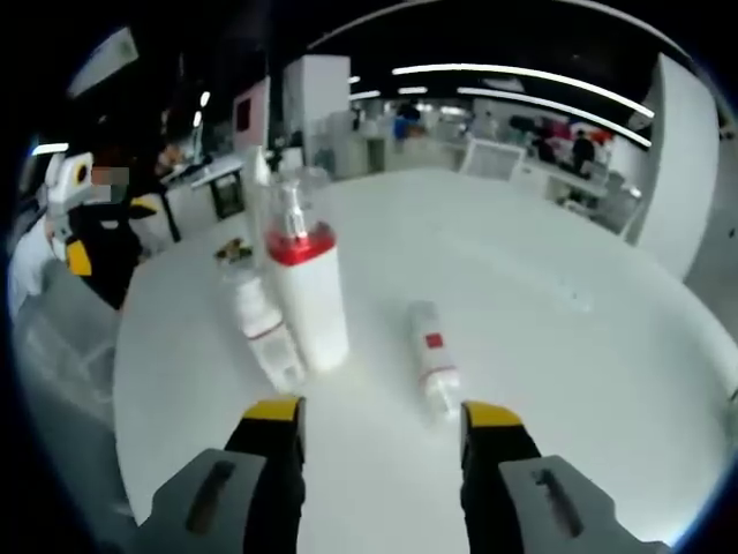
**Question:** Which of these is closer to the viewer: the spot at pixel (359, 420) or the spot at pixel (472, 107)?
**Answer:** the spot at pixel (359, 420)

**Question:** Give me the depth of the spot at pixel (310, 194).
**Answer:** about 125 millimetres

**Question:** Estimate the distance between the camera and the spot at pixel (301, 91).
**Answer:** about 2745 millimetres

**Question:** Please tell me the depth of the spot at pixel (481, 432) as seen from the camera.
**Answer:** about 74 millimetres

